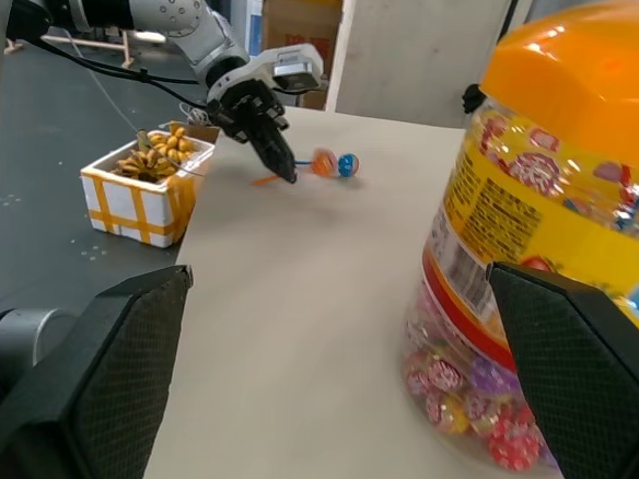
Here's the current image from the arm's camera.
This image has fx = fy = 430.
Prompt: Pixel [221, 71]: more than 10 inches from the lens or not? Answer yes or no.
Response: yes

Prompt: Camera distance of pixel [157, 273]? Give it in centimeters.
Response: It's roughly 9 centimeters from the lens.

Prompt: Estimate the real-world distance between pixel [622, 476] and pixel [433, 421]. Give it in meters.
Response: Best guess: 0.21 meters.

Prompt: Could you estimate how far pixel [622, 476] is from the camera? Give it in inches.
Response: Roughly 2 inches.

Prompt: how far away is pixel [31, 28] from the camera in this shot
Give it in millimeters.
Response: That's 375 millimeters.

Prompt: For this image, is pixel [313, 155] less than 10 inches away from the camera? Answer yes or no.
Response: no

